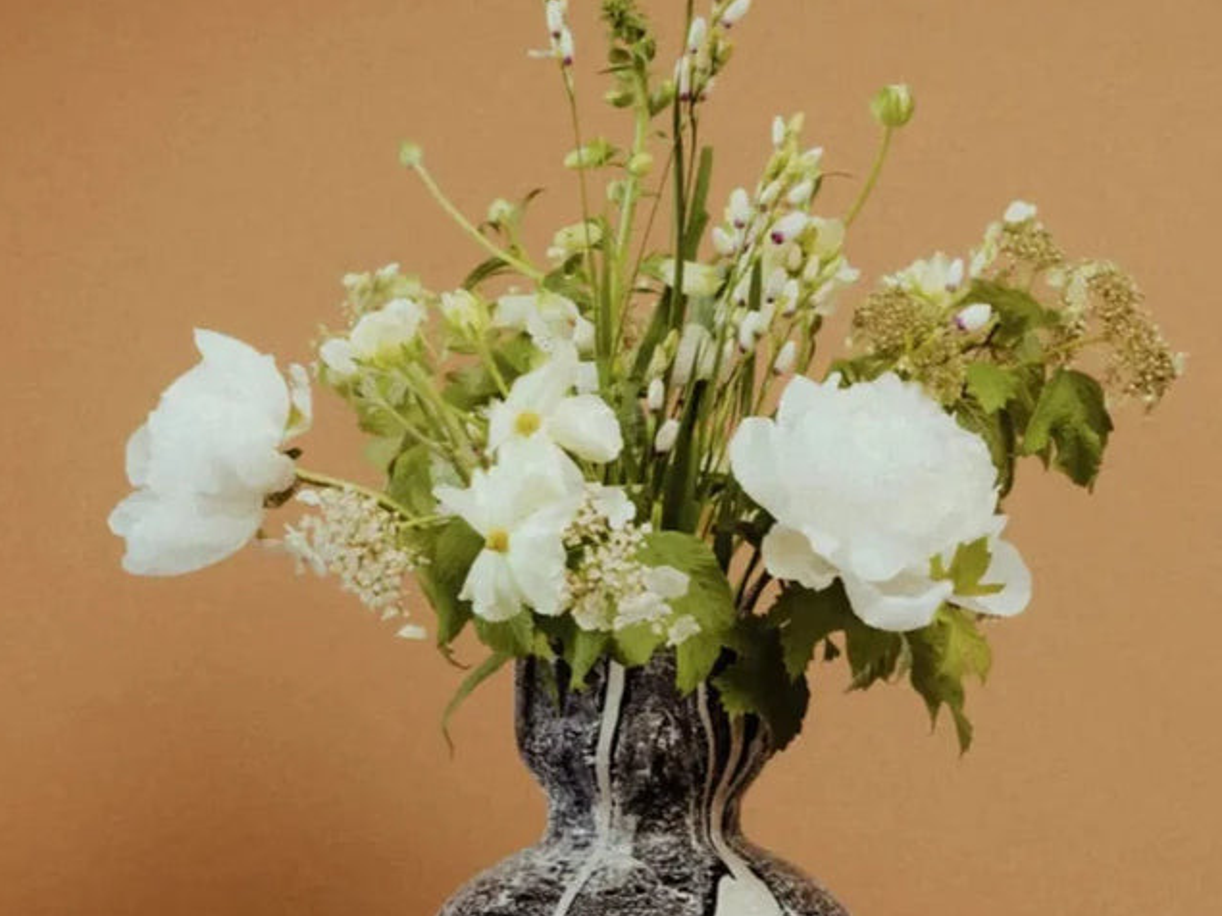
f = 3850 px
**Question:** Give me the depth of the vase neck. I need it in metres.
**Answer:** ~1.43 m

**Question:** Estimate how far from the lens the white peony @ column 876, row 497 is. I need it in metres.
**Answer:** ~1.35 m

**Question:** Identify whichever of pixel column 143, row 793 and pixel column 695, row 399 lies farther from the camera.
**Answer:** Pixel column 143, row 793

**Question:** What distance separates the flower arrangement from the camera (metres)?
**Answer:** ~1.45 m

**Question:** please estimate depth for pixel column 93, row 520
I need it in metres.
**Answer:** ~1.67 m

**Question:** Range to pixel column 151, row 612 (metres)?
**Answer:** ~1.67 m

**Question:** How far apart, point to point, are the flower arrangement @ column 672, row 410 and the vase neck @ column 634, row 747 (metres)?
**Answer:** ~0.13 m

